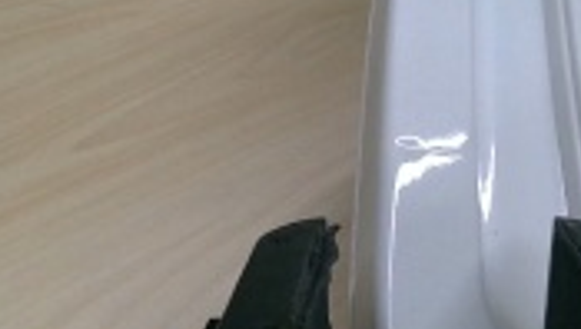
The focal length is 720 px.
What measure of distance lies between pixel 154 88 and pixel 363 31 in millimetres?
98

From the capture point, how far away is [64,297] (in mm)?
246

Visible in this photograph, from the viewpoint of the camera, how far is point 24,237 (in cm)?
25.9

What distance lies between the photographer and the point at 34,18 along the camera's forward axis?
32.3 centimetres

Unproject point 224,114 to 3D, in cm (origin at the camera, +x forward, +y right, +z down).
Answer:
(29.9, -2.6, -1.9)

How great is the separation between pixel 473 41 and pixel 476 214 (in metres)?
0.04

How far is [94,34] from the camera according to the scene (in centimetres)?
32.0

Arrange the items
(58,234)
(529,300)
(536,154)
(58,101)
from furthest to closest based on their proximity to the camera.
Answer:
(58,101)
(58,234)
(536,154)
(529,300)

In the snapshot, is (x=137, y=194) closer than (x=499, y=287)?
No

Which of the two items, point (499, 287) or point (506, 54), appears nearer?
point (499, 287)

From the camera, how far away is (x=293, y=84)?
312 mm

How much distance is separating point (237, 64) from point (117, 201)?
8.2 centimetres

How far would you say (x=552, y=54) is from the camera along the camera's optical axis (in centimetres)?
13.9

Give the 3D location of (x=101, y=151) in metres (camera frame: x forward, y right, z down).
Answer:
(0.283, -0.070, -0.004)

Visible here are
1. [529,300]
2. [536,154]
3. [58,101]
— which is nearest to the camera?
[529,300]

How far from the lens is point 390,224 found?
3.92 inches

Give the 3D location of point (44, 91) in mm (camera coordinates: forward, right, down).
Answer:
(299, -94, -27)

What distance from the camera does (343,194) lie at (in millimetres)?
280

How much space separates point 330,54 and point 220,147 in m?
0.07

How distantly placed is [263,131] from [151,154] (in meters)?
0.04

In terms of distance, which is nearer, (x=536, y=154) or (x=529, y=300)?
(x=529, y=300)

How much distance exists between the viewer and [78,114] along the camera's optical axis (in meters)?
0.29
